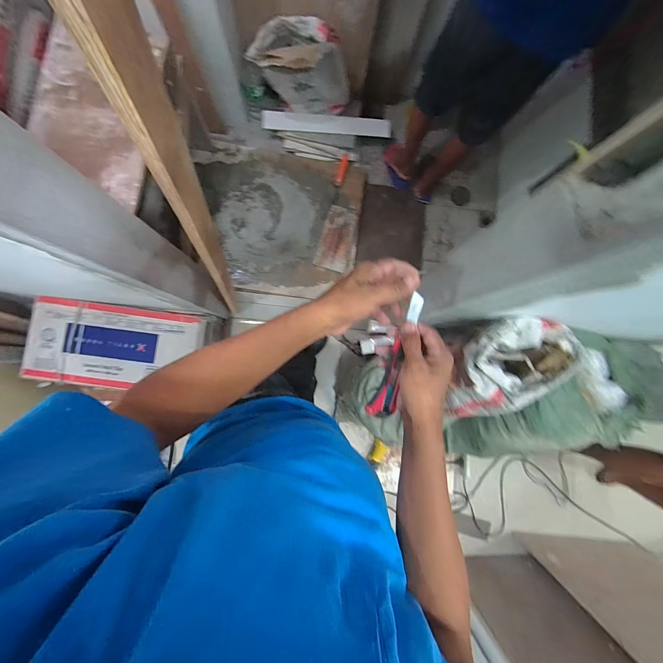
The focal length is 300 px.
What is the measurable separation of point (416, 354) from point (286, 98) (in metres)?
1.496

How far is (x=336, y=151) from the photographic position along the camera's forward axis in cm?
150.0

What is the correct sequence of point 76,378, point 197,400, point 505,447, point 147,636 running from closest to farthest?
1. point 147,636
2. point 197,400
3. point 505,447
4. point 76,378

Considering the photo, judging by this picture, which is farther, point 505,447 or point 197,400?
point 505,447

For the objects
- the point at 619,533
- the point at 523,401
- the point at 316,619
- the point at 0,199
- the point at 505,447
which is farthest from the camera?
the point at 619,533

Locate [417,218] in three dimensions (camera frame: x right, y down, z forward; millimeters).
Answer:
(455, -596, 1598)

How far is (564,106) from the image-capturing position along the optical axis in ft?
3.936

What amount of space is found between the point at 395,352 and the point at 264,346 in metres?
0.189

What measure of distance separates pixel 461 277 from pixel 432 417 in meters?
0.382

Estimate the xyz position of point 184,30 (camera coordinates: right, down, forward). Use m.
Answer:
(-0.515, -1.053, 1.055)

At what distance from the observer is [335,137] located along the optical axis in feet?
4.850

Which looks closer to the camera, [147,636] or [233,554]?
[147,636]

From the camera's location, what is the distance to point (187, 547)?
17.3 centimetres

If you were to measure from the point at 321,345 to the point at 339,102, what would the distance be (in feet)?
3.640

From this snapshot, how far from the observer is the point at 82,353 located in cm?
114.8

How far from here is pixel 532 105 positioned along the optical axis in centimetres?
134.8

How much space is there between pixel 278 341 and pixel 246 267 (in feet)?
3.792

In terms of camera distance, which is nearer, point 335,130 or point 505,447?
point 505,447

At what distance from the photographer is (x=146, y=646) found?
12.5 centimetres

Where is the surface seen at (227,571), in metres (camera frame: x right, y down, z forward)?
(-0.060, 0.139, 0.175)

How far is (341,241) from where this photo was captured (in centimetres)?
144.5

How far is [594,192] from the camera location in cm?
36.2

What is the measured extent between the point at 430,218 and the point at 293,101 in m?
0.855
